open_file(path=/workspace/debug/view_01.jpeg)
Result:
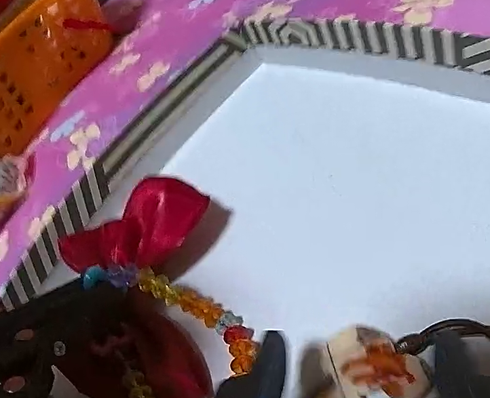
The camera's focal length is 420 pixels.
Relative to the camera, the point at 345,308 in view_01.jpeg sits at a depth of 14 cm.
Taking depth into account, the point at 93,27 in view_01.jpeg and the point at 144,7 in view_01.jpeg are 10 cm apart.
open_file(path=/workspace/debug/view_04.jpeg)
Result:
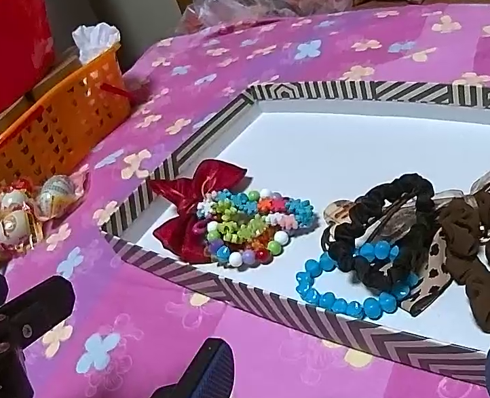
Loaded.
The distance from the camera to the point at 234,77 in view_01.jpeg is 26 cm.
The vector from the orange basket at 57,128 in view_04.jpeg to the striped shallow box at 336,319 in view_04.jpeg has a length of 53 cm.
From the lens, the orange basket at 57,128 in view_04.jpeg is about 57 cm away.
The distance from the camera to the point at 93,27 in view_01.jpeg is 45 cm.
